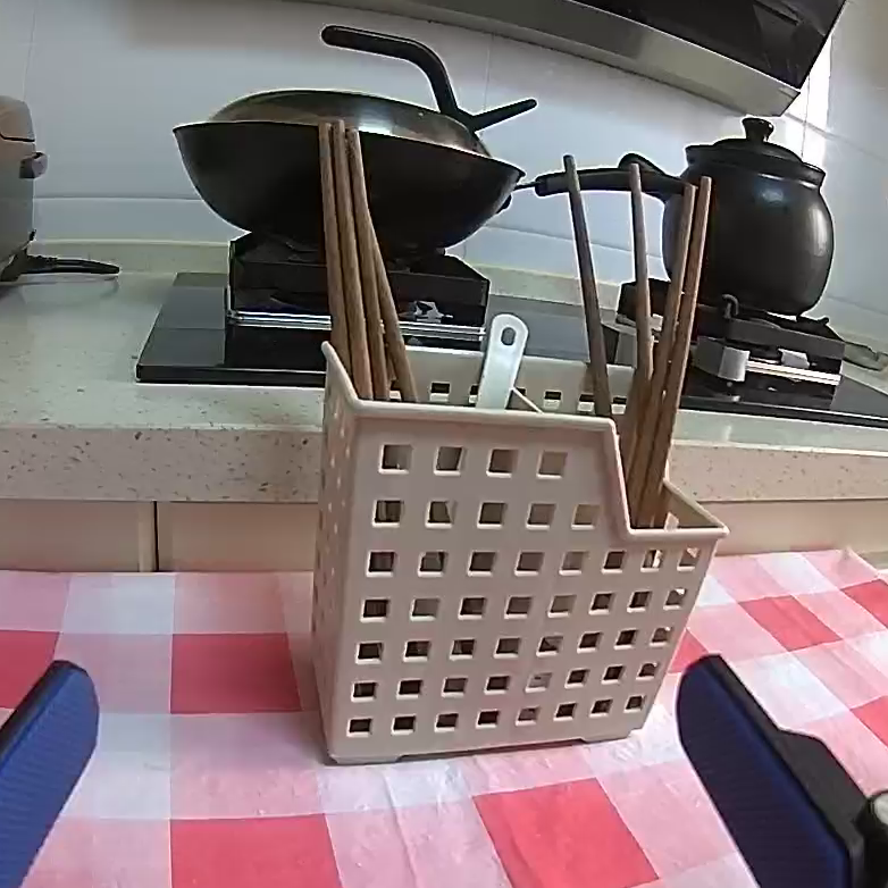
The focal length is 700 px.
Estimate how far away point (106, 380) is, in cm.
37.2
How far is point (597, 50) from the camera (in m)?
0.807
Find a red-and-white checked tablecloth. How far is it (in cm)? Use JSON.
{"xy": [267, 871], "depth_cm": 20.6}
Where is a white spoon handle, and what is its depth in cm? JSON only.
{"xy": [501, 363], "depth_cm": 28.2}
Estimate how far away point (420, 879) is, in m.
0.210
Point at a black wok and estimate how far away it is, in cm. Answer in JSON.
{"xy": [262, 170], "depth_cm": 48.2}
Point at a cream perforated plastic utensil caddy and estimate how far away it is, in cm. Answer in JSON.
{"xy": [492, 597], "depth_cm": 23.7}
